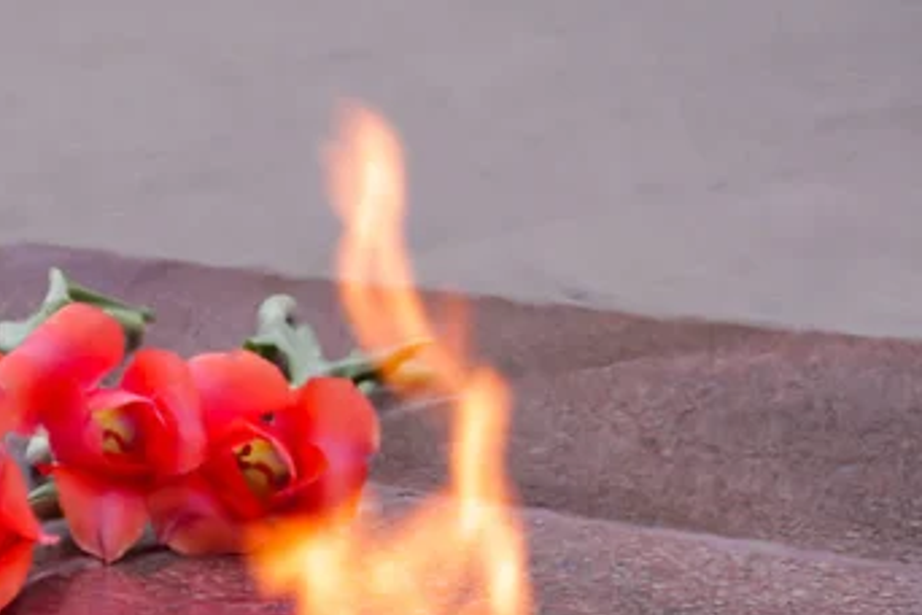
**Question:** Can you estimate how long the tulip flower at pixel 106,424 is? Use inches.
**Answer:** 2.9 inches

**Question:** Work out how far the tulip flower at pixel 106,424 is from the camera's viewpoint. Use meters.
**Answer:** 1.327 meters

